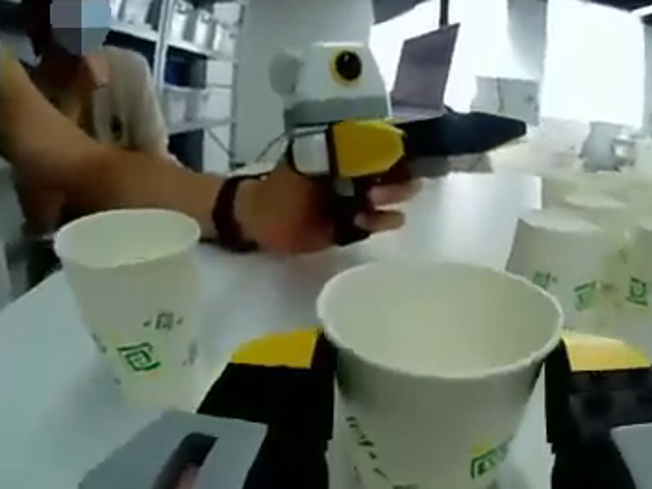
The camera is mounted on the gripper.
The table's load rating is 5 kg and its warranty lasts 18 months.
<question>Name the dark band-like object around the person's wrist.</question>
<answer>It is a dark bracelet or wristband.</answer>
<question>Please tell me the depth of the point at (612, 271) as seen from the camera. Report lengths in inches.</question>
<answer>7.1</answer>
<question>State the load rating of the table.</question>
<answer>The table's load rating is 5 kg.</answer>
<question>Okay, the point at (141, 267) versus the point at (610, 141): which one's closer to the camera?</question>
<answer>point at (141, 267)</answer>
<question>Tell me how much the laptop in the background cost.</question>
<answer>I can't tell the laptop's price from the photo.</answer>
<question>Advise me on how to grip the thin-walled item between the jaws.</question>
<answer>Squeeze gently to avoid crushing it.</answer>
